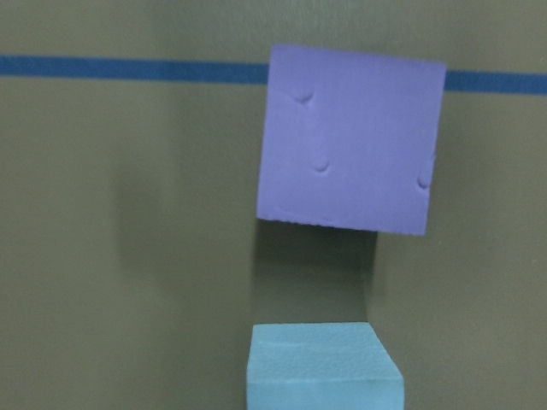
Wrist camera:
[request] For a two-finger grasp, how wide is the purple block at (352, 117) in cm? Tell me briefly.
[reply] For the purple block at (352, 117), the width is 5.9 cm.
[request] Guess how far the purple block at (352, 117) is from the lens. Use cm. Tell me briefly.
[reply] The depth of the purple block at (352, 117) is 13.7 cm.
